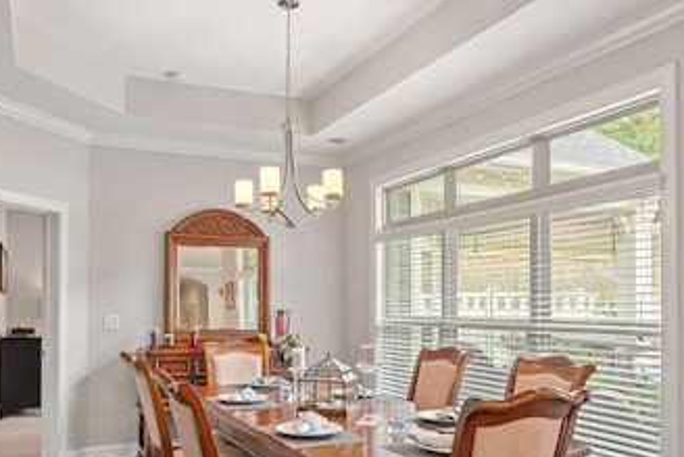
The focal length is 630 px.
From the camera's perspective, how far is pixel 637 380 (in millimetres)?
3314

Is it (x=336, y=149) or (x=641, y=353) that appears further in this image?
(x=336, y=149)

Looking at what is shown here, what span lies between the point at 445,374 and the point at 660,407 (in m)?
1.10

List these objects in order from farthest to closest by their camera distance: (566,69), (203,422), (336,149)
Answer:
(336,149) → (566,69) → (203,422)

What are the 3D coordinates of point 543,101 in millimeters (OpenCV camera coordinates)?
(1176, -729, 4024)

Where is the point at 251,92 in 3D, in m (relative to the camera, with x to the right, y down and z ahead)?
(-0.76, -1.08, 5.29)

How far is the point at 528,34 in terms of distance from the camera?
3638 millimetres

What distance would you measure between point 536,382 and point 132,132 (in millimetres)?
3746

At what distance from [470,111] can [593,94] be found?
1.06 m

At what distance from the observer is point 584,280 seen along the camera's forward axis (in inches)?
145

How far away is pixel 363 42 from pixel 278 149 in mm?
1632

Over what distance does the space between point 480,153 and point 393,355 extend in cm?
194

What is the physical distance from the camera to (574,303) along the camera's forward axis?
3.73m

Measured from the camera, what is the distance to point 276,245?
5.91m

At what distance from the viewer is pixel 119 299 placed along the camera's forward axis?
517cm

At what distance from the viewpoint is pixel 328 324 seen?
19.9 ft

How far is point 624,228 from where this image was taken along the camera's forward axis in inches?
138

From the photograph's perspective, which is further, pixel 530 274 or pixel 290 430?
pixel 530 274

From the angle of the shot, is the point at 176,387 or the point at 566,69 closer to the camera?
the point at 176,387

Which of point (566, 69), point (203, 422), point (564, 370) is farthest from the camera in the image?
point (566, 69)

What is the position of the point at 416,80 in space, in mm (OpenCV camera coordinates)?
(452, -921, 4268)

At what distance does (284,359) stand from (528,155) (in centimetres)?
238

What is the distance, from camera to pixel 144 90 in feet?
16.1
